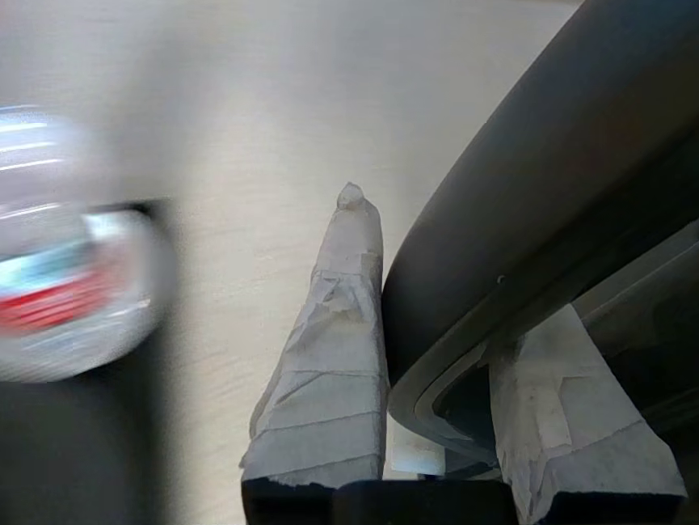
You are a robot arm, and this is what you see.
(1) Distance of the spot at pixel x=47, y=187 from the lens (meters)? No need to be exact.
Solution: Approximately 0.31 meters.
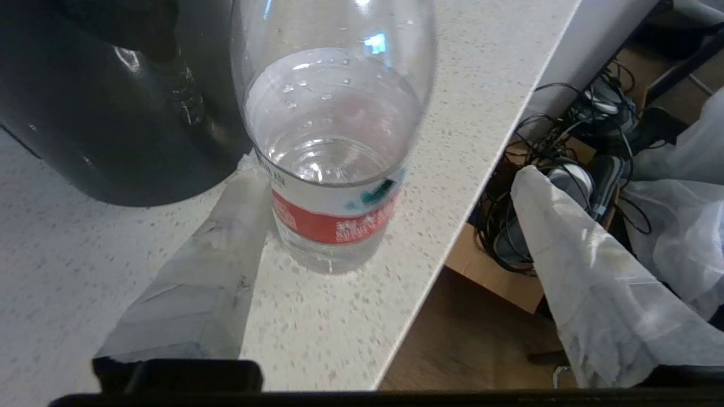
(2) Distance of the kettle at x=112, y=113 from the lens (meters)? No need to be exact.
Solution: Approximately 0.16 meters.
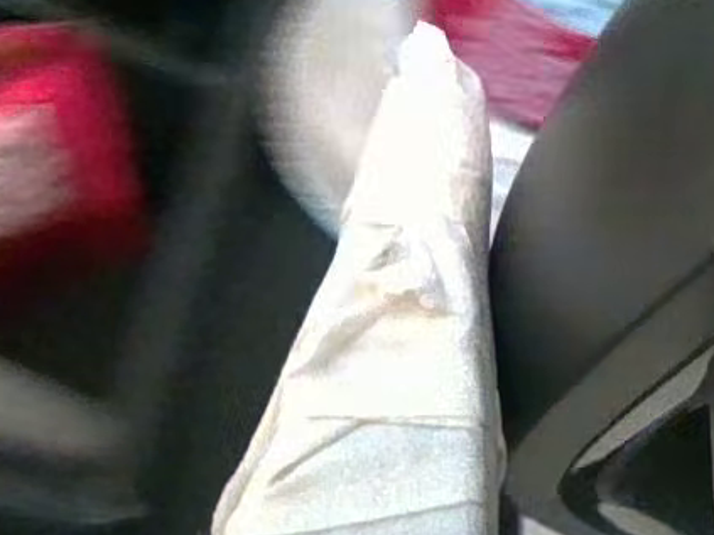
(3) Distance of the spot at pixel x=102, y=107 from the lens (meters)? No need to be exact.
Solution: Approximately 0.22 meters.
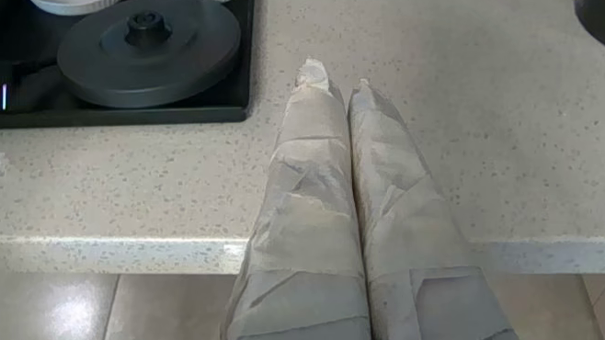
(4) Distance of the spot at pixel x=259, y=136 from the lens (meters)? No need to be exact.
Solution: Approximately 0.39 meters.
